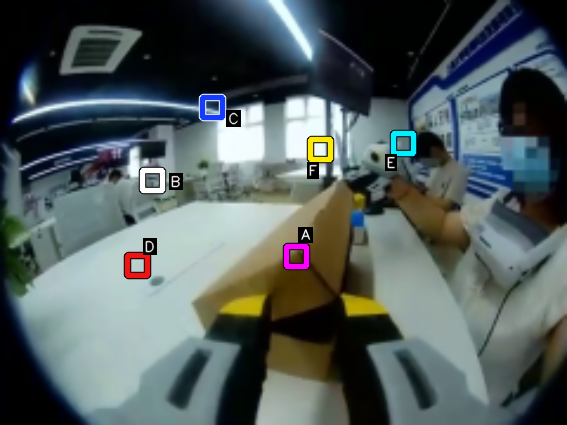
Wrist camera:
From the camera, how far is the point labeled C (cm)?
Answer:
455
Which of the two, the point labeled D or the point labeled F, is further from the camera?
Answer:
point labeled F
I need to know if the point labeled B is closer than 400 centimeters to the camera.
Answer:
yes
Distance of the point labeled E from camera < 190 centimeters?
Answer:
no
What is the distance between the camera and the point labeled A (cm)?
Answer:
11
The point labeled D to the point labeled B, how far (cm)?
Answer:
236
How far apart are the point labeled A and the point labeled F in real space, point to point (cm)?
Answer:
453
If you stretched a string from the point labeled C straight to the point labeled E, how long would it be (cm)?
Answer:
502
